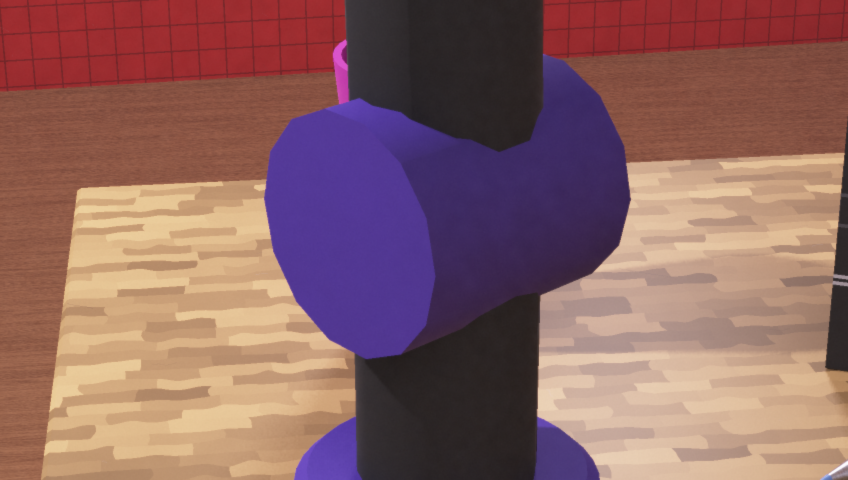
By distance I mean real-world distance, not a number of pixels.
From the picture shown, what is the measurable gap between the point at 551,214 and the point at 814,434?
0.625 ft

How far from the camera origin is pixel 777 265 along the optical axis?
79.7 centimetres

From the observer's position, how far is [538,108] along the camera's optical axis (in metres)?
0.53

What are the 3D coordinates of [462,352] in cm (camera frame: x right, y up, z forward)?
(1.1, -3.1, 53.4)

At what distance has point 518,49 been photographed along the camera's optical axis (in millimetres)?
509

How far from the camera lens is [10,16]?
145.84 inches

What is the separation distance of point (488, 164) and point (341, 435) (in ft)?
0.41

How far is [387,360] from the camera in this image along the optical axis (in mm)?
542

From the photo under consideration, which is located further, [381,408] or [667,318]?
[667,318]

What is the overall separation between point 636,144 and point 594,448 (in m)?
2.85

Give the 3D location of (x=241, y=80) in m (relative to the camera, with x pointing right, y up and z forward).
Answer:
(-0.362, 0.317, 3.817)

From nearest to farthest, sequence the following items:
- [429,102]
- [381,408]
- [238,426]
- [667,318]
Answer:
1. [429,102]
2. [381,408]
3. [238,426]
4. [667,318]

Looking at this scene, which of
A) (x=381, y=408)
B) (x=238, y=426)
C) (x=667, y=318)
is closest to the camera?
(x=381, y=408)

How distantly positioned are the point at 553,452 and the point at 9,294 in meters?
2.41

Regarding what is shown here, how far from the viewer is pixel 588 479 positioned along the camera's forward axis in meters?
0.57

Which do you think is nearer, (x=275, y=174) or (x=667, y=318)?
(x=275, y=174)

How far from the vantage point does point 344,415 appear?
2.233ft

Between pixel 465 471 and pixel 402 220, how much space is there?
8.8 cm

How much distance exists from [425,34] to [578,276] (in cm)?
9.7

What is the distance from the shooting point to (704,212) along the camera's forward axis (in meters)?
0.85

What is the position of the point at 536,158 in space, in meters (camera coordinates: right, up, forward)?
(0.030, 0.022, 0.521)

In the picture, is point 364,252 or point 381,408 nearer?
point 364,252

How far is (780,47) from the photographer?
13.128ft
